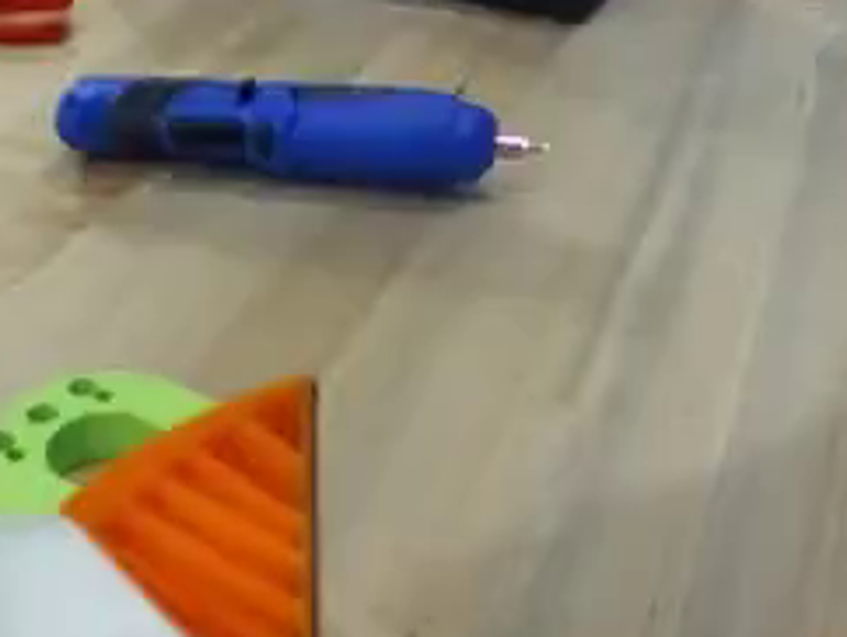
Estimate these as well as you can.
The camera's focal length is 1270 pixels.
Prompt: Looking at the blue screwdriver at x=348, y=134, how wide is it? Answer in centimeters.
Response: 4.1 cm

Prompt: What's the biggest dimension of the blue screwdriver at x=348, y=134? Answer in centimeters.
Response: 23.8 cm

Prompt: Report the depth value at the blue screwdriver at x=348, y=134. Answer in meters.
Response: 0.575 m

